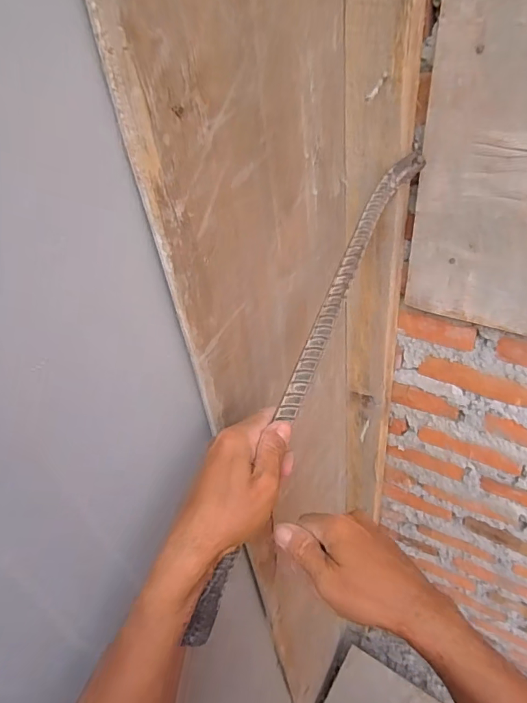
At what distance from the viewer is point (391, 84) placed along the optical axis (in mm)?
413

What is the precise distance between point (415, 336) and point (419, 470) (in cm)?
26.7

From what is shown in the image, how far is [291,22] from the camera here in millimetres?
348

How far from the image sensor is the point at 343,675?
101.6 centimetres

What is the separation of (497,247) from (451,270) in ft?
0.179

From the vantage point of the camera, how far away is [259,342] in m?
0.424

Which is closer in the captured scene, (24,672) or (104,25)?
(104,25)

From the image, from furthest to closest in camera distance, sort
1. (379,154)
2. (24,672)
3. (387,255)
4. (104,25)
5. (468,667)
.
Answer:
(387,255)
(379,154)
(24,672)
(468,667)
(104,25)

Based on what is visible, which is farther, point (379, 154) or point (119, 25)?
point (379, 154)

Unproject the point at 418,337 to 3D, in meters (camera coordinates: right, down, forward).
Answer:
(0.207, -0.018, 0.591)

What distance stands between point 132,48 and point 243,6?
102 mm

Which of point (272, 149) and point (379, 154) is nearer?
point (272, 149)

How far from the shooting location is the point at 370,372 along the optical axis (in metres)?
0.624

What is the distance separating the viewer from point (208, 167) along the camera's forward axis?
1.030 feet

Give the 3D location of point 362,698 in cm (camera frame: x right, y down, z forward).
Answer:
(22.8, 79.6, 97.7)

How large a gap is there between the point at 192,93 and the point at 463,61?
0.853ft

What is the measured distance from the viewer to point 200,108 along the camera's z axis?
29.6 cm

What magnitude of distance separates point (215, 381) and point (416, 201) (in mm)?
296

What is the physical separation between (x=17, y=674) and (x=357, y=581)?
9.38 inches

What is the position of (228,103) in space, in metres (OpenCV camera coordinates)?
(-0.021, -0.162, 0.314)

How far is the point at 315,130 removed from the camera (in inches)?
16.33

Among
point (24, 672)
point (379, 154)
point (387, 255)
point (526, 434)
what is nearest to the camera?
point (24, 672)

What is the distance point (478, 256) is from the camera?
0.479 meters
